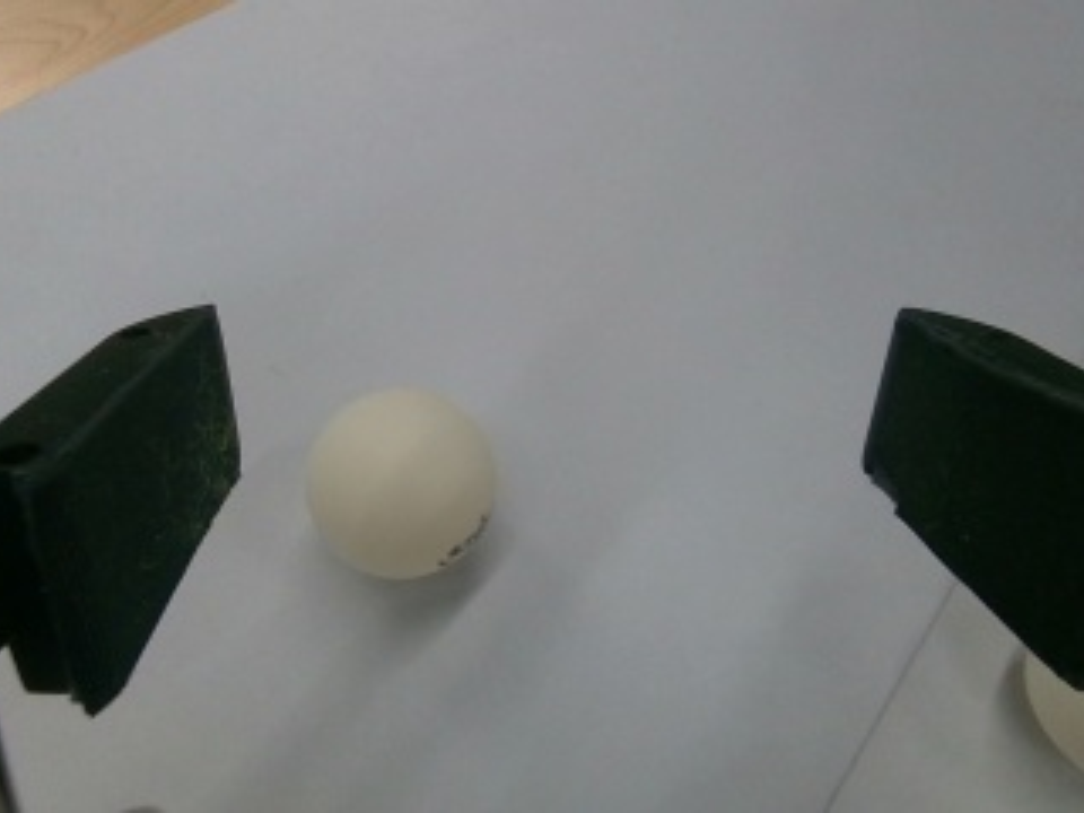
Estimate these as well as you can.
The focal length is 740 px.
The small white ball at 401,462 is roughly 37 mm across.
